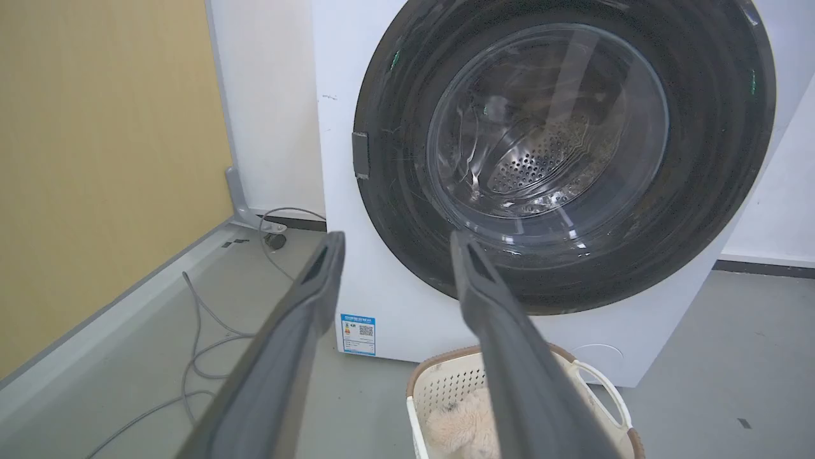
### Which of these two is further from the camera: the washing machine, the small blue label?
small blue label

### Tell me how wide the small blue label is. Answer in centimetres. Digits only.
6.7

